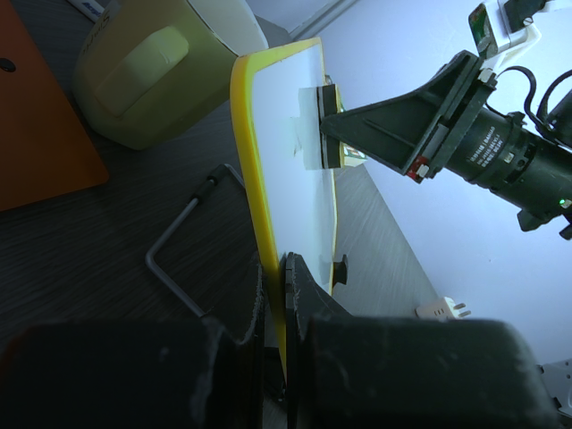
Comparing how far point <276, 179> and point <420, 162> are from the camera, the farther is point <420, 162>.
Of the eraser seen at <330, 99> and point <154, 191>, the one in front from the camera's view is point <154, 191>.
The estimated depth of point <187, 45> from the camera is 6.7 inches.
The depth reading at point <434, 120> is 10.4 inches.
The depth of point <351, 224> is 21.5 inches.
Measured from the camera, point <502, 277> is 30.6 inches away.
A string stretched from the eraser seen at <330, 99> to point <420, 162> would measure 3.6 inches.
